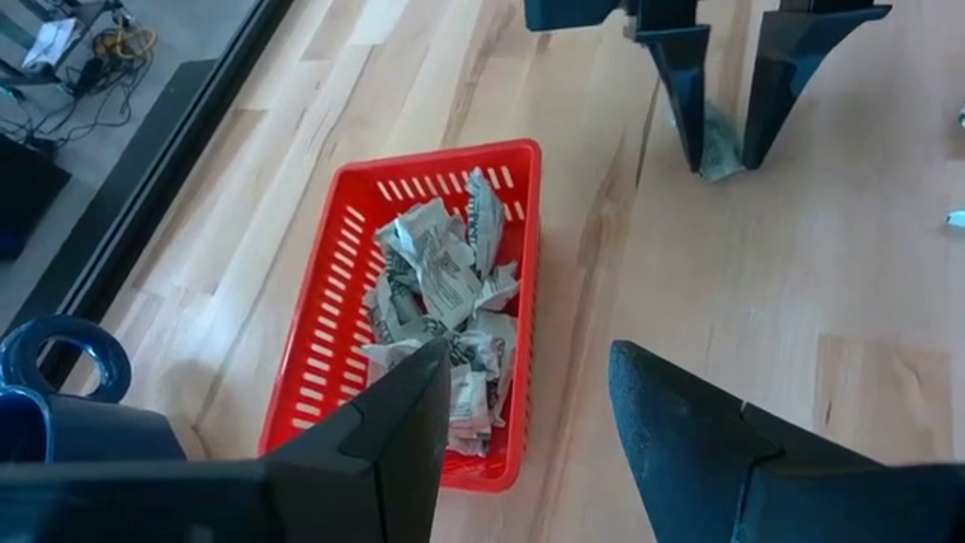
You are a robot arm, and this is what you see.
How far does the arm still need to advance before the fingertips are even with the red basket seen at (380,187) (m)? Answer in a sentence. Looking down the gripper's axis, the fingertips are behind the red basket seen at (380,187) by 0.168 metres.
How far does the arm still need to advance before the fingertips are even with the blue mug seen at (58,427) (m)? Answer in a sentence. Looking down the gripper's axis, the fingertips are behind the blue mug seen at (58,427) by 0.075 metres.
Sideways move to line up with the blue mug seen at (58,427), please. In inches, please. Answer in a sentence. The side-to-side move that centers the gripper on the blue mug seen at (58,427) is 7.6 inches left.
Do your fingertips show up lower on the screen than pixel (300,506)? No.
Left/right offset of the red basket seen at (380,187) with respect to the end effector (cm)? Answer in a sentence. Laterally, the red basket seen at (380,187) lies away from the gripper tips by 6.8 centimetres left.
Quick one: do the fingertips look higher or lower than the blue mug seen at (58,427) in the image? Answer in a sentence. The fingertips are higher in the image.
